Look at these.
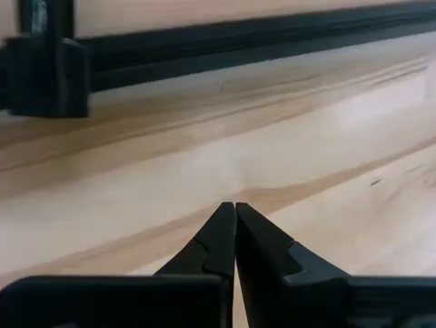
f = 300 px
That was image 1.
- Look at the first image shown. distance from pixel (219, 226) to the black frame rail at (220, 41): 8.6 cm.
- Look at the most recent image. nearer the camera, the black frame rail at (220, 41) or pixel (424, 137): The black frame rail at (220, 41).
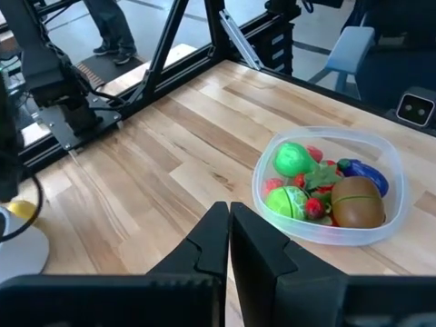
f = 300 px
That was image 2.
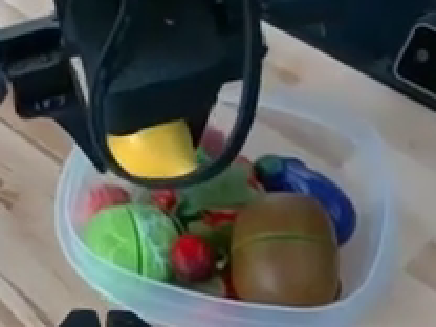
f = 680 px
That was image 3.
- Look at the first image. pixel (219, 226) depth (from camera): 8.2 cm.
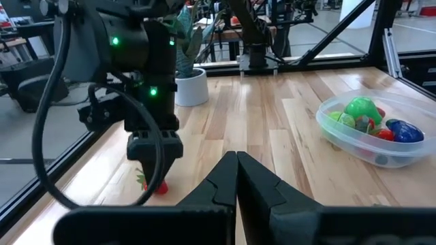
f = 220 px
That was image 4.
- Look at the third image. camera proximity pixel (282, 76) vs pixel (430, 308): Pixel (430, 308).
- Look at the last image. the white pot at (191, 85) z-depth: 55.0 cm.
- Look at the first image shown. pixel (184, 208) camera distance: 16.1 cm.
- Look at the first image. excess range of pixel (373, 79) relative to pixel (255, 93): 3.9 cm.
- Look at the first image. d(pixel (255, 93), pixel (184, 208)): 7.4 cm.
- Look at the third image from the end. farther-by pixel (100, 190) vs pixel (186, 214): 6.8 cm.
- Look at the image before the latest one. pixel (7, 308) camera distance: 35.9 cm.
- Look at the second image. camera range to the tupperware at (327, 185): 36.2 cm.
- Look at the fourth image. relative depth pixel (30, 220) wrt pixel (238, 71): -45.9 cm.
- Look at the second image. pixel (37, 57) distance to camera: 47.1 cm.
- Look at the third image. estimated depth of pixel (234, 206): 37.5 cm.
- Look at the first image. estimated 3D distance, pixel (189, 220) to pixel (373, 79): 15.7 cm.
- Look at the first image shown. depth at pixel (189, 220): 16.4 cm.
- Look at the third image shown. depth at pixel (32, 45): 31.9 cm.
